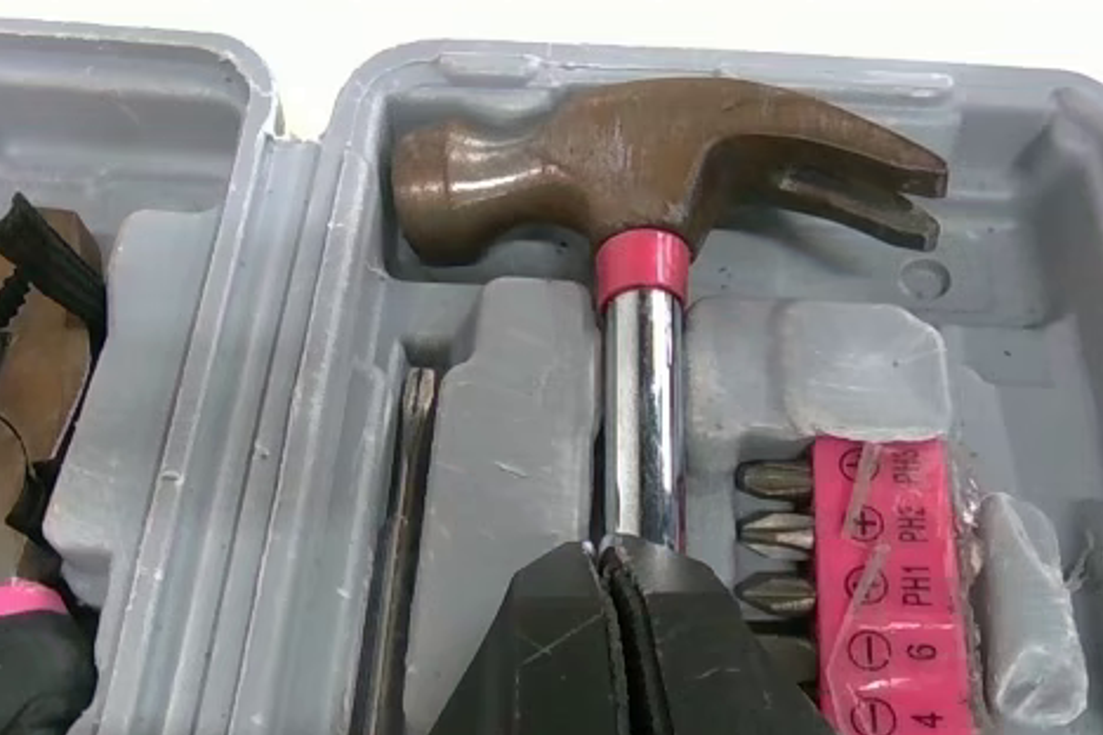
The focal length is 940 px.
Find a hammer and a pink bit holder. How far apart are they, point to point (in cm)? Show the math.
Hammer: pixel (665, 159), depth: about 12.8 cm
Pink bit holder: pixel (892, 641), depth: about 10.3 cm
Difference across the image: about 6.6 cm
Depth difference = 12.8 - 10.3 = 2.5 cm
Straight-line distance = sqrt(difference across the image^2 + depth difference^2) = sqrt(6.6^2 + 2.5^2) = 7.1 cm
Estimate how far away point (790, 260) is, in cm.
13.9
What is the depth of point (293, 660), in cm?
10.1
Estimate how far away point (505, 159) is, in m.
0.13
